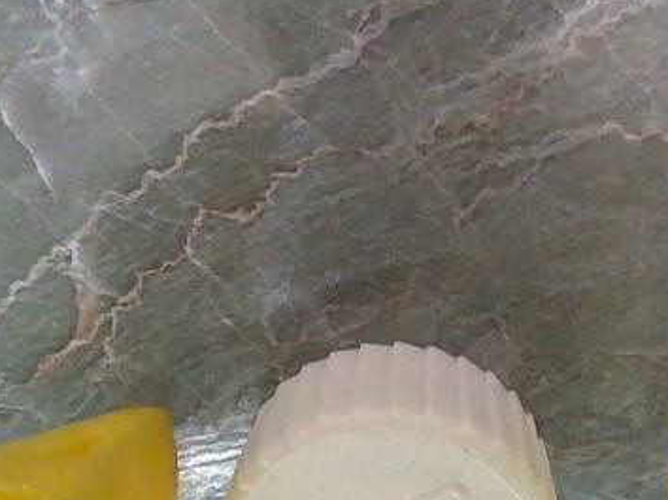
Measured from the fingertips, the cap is 1.0 centimeters away.
